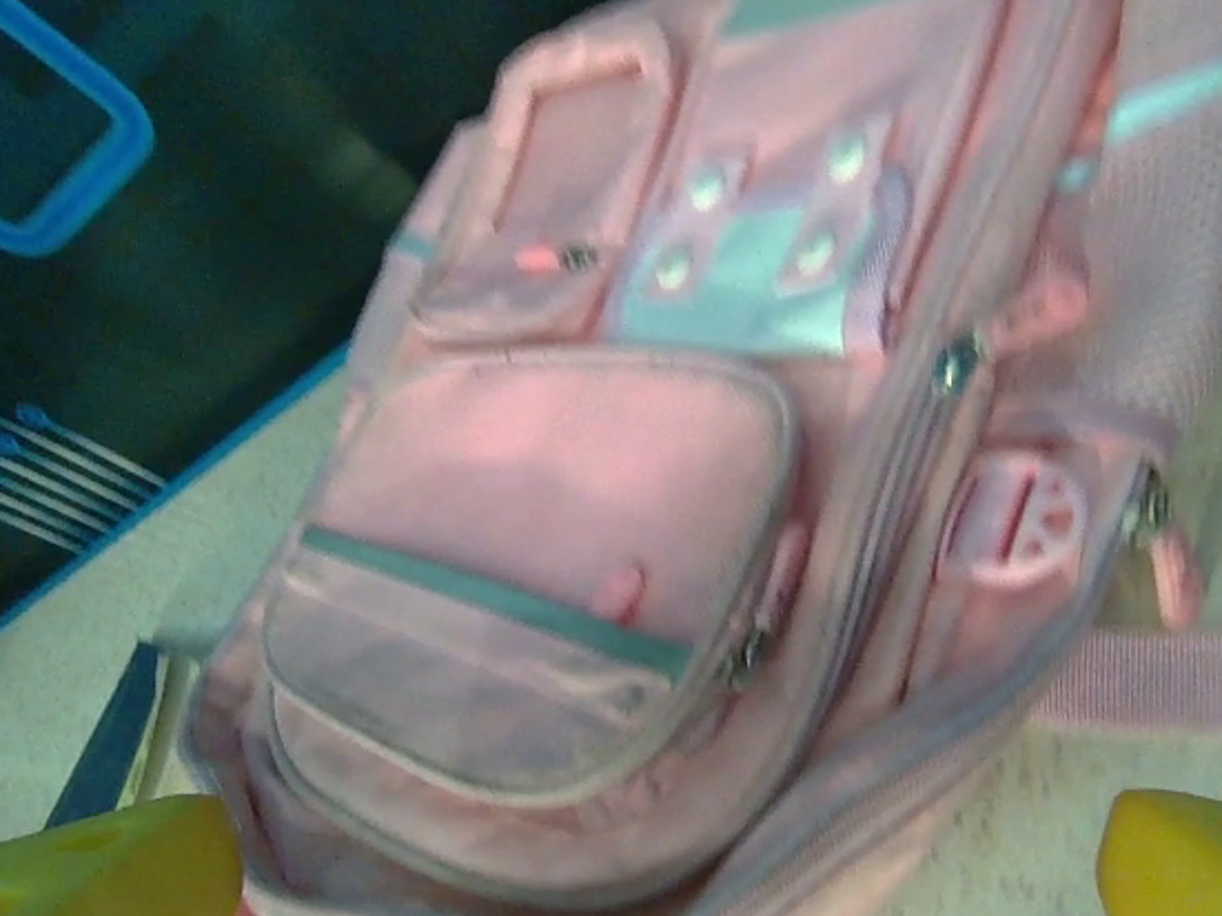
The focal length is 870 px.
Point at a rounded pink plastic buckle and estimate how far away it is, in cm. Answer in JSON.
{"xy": [1016, 520], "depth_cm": 20.2}
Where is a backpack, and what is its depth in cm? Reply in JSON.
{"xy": [786, 351], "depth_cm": 25.6}
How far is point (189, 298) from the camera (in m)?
0.531
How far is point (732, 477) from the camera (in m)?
0.242
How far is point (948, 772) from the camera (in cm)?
18.7
